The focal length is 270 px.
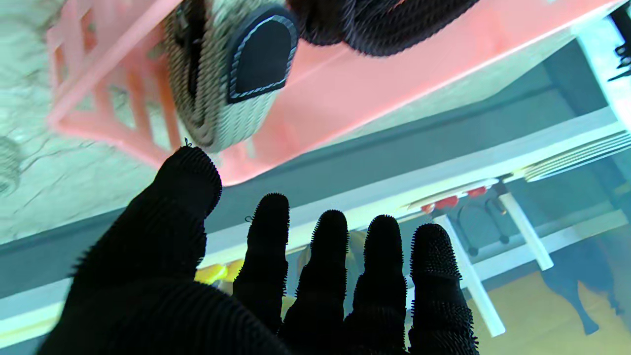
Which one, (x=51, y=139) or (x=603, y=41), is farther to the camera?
(x=603, y=41)

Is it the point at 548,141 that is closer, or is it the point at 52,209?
the point at 52,209

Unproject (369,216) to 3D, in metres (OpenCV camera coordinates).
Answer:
(0.100, 0.048, 0.439)

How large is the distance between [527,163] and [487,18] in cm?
43.5

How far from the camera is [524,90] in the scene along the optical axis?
50.9cm

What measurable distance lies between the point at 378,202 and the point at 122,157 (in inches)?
14.05

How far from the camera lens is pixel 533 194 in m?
0.455

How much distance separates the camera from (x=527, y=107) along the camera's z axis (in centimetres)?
50.1

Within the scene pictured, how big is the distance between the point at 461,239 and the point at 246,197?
35.2 cm

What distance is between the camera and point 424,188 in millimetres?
456

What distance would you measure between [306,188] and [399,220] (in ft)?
0.522

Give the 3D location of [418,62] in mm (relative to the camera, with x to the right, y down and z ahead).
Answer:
(69, -78, 169)

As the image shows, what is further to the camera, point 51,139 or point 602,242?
point 602,242

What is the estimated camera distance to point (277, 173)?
457 mm

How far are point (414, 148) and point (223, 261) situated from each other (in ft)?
1.221

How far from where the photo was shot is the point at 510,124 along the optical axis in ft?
1.619

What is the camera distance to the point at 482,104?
50.7cm

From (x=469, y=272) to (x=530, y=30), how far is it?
36.8cm

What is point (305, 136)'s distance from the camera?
0.678ft

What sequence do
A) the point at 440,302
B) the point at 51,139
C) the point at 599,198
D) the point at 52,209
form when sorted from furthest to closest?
the point at 599,198, the point at 52,209, the point at 51,139, the point at 440,302

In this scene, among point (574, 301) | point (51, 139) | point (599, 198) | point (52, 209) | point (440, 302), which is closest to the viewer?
point (440, 302)

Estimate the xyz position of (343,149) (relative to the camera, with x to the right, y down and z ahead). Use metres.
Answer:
(0.062, -0.066, 0.474)

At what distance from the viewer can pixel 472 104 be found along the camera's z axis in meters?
0.507
